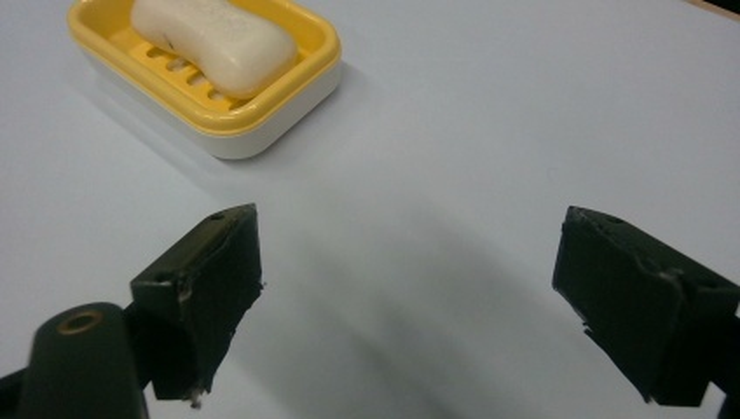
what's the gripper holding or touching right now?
nothing, it's empty
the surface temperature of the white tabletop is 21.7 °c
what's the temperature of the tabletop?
21.7 °c
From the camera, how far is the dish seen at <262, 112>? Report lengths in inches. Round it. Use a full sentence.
The distance from the camera to the dish seen at <262, 112> comes out to 7 in.
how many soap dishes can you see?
there's just one soap dish.
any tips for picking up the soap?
grip gently, it may be slippery
